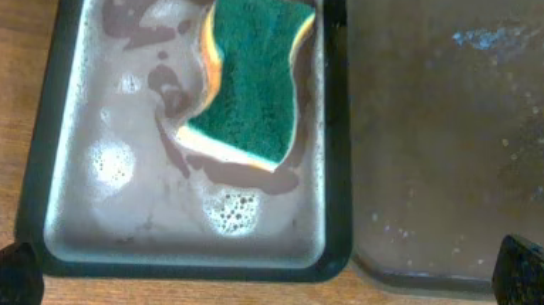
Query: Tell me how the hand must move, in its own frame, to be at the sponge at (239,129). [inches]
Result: 0.8 in to the left, 2.7 in down, 7.0 in forward.
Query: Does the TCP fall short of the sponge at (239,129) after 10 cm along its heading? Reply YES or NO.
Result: YES.
